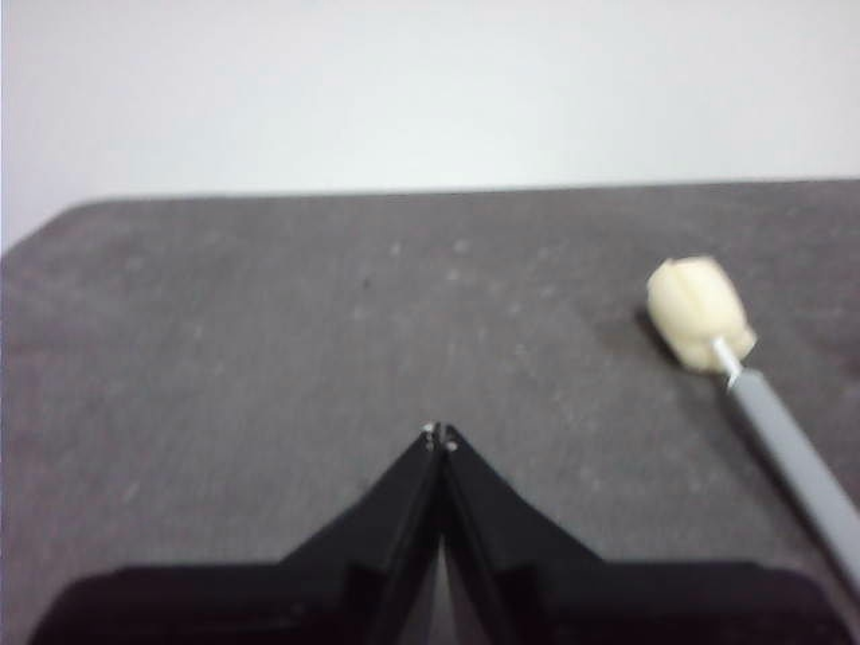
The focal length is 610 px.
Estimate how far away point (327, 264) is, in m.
0.565
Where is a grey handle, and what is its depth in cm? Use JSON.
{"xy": [804, 470], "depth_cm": 29.6}
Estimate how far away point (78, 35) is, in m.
0.649
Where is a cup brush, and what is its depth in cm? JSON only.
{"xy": [694, 303], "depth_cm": 40.3}
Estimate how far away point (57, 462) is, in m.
0.326
